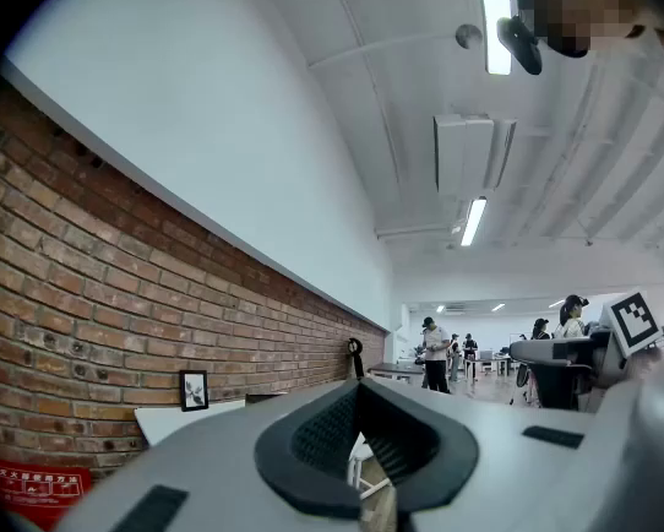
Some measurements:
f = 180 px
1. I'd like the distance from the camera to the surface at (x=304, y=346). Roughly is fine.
roughly 1.2 m
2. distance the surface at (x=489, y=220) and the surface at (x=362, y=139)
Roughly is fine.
roughly 2.7 m
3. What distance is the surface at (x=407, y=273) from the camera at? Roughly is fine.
roughly 3.8 m
